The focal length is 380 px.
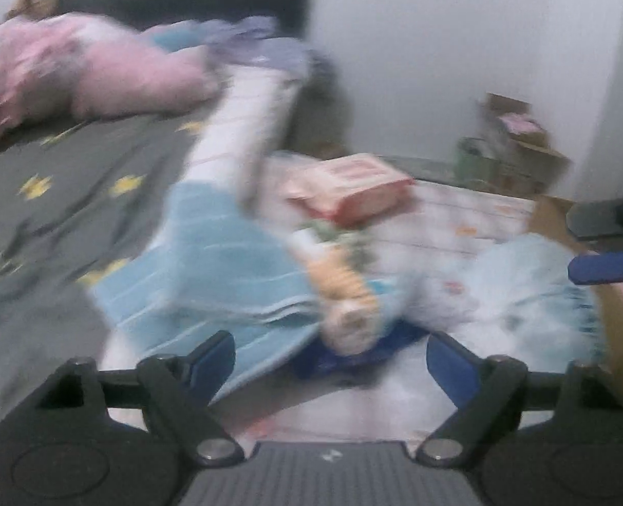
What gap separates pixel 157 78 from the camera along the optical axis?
2.435 ft

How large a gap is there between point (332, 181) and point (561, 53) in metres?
1.76

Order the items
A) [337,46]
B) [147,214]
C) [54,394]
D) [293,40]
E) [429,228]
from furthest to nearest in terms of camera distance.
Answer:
[337,46], [293,40], [429,228], [147,214], [54,394]

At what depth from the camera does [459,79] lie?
5.719ft

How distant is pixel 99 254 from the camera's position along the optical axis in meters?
0.35

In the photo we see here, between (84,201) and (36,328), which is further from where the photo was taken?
(84,201)

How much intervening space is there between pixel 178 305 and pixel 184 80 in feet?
2.24

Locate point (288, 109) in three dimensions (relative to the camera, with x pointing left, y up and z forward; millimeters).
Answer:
(71, 431, 1098)

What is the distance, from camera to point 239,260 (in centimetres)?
30.9

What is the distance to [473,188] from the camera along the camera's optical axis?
1769 millimetres

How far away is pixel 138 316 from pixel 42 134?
30.07 inches

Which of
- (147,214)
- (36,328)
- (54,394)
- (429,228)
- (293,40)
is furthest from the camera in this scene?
(293,40)

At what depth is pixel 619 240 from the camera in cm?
15.3

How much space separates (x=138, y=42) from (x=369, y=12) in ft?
4.16

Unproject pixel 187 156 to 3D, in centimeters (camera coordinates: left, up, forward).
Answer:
(19.4, 14.8, 56.2)

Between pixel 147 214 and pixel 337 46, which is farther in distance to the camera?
pixel 337 46

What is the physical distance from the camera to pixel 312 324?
28.9cm

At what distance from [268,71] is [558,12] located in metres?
1.57

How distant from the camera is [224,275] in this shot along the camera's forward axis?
288 millimetres

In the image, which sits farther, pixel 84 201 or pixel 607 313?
pixel 84 201

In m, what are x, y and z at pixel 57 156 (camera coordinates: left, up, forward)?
(0.487, 0.180, 0.600)

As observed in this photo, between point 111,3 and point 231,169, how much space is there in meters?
1.80

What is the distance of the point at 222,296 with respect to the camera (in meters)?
0.28
